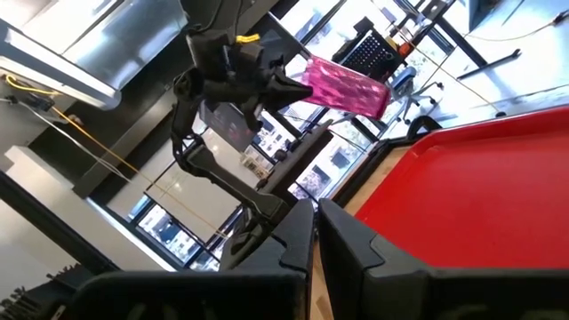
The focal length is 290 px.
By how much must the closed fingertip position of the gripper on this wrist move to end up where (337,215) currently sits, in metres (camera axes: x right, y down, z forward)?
(0.004, -0.002, -0.021)

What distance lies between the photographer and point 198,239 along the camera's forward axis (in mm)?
3383

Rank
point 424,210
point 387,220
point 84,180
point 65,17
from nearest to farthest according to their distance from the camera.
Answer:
point 424,210, point 387,220, point 65,17, point 84,180

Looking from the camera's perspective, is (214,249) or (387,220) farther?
(214,249)

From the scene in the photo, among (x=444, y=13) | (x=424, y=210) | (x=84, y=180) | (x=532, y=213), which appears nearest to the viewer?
(x=532, y=213)

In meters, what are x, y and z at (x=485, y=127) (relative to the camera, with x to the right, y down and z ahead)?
(0.315, -0.054, 0.461)

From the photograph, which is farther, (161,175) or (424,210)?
(161,175)

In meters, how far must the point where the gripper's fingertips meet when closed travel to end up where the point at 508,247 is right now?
0.299

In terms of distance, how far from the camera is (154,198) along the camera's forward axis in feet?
10.869

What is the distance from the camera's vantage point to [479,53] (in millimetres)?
3064

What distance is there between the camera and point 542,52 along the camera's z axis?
2274mm

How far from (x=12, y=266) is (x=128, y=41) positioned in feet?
7.217

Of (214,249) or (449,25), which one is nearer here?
(449,25)

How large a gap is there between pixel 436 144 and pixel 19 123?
3.722 m

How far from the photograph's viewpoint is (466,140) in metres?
0.511

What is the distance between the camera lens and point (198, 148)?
76.7cm

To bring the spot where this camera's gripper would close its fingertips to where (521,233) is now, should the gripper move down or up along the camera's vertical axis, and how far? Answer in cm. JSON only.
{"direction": "down", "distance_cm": 5.8}

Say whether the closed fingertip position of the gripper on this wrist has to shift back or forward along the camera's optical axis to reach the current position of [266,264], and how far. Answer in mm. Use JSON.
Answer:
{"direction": "back", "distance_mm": 50}

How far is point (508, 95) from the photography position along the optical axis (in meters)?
2.210

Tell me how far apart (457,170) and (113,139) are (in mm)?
3680

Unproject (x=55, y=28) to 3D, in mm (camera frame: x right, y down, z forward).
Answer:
(-1866, -1049, 2267)

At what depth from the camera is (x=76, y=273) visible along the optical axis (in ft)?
8.520

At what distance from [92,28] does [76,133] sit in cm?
143.7

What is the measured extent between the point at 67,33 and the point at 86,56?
214 mm

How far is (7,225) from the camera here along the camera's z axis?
2632 mm

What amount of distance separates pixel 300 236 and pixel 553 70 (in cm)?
273.1

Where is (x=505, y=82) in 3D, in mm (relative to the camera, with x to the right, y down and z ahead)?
(1816, -664, 2409)
